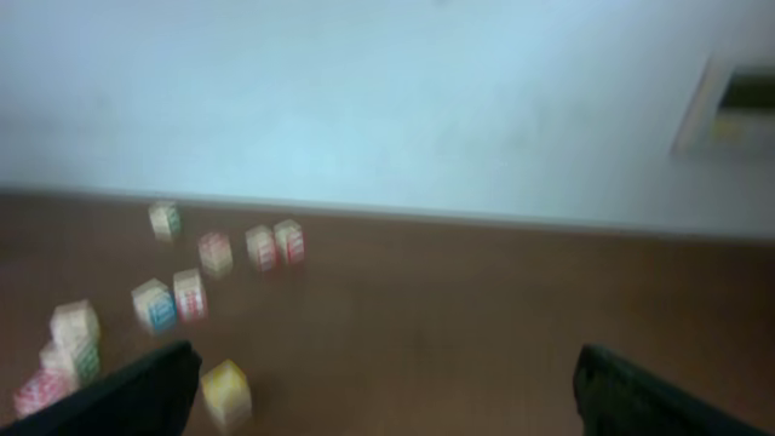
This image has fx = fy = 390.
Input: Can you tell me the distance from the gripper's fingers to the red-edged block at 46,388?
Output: 0.421 m in a straight line.
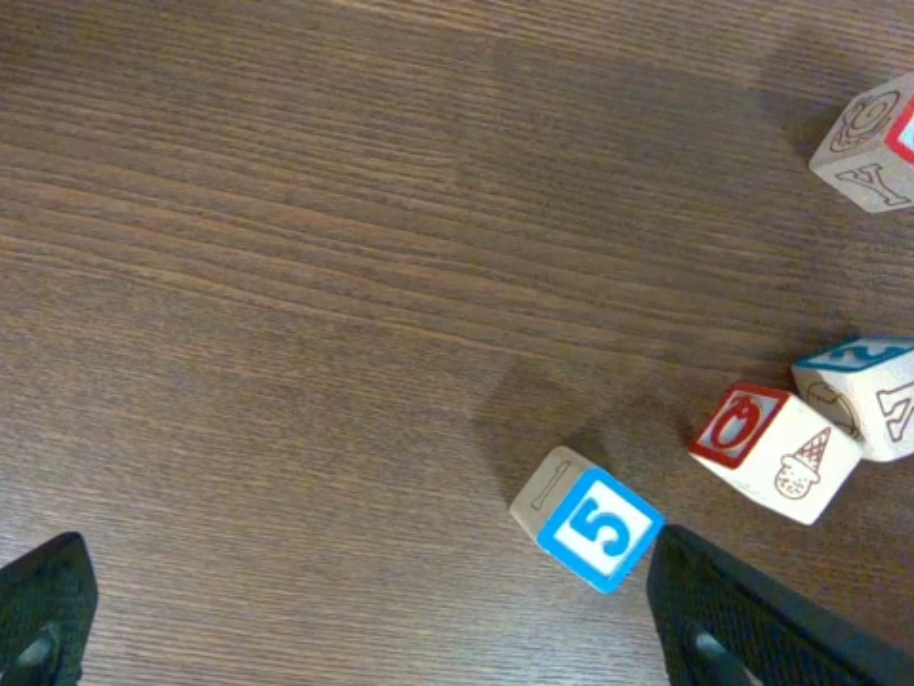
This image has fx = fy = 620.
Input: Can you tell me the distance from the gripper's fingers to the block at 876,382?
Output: 0.182 m in a straight line.
